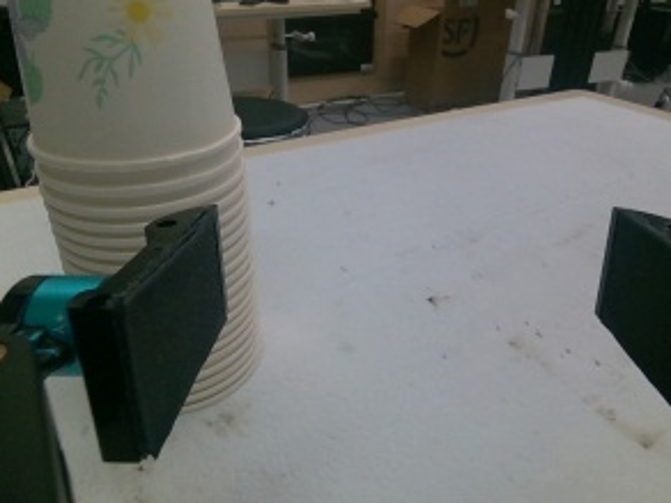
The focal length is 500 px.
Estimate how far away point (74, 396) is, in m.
0.212
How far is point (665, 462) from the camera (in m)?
0.196
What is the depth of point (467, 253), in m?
0.325
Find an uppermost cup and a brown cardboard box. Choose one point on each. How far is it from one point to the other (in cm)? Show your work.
Uppermost cup: at (125, 83), depth ≈ 14.5 cm
Brown cardboard box: at (460, 33), depth ≈ 260.8 cm
Offset in the image plane ≈ 113.2 cm
Depth offset = 260.8 - 14.5 = 246.3 cm
Straight-line distance = √(offset in the image plane² + depth offset²) = √(113.2² + 246.3²) = 271.1 cm
